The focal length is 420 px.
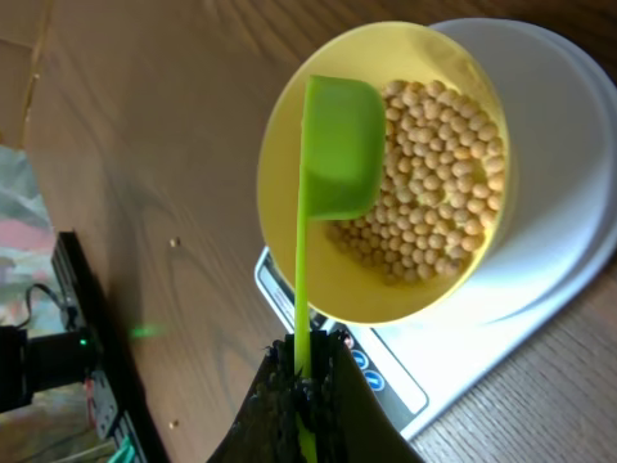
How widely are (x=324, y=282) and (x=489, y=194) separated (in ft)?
0.26

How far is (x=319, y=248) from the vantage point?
0.701 feet

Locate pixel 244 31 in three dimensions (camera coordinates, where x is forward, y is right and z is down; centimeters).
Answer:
(34.6, -5.4, -16.8)

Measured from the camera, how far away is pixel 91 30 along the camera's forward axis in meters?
0.57

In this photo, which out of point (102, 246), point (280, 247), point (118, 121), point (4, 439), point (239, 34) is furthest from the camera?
point (4, 439)

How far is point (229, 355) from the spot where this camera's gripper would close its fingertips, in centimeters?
27.9

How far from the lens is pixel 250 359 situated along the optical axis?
1.110ft

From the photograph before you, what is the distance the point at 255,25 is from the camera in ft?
1.11

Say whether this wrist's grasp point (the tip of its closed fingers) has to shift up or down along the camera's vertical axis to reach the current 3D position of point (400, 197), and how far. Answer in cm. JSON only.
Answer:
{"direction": "up", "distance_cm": 5.0}

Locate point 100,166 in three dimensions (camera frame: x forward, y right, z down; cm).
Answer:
(54.6, -27.7, -8.7)

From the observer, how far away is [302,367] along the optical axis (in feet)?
0.27

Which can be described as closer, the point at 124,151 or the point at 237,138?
the point at 237,138

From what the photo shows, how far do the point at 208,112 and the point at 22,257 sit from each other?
90.8cm

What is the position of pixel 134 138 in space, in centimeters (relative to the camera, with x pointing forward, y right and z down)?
(48.2, -20.5, -10.9)

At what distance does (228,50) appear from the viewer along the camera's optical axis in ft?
1.19

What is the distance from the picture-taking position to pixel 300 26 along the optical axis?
0.994 ft

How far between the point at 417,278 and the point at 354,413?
0.448 feet

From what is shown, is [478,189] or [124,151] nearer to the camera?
[478,189]

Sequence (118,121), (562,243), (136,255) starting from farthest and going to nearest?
(118,121), (136,255), (562,243)

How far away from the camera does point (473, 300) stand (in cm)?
18.2

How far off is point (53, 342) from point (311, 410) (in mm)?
513

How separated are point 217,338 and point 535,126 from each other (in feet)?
0.98

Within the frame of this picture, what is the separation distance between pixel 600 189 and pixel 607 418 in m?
0.10

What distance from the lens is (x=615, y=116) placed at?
15.7cm

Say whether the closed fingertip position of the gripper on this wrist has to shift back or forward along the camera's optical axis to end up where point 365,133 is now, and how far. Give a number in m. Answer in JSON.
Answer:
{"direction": "forward", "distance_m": 0.020}

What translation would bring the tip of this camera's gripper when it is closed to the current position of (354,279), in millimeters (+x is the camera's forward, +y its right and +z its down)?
(109, 25, -11)

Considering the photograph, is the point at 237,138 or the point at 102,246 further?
the point at 102,246
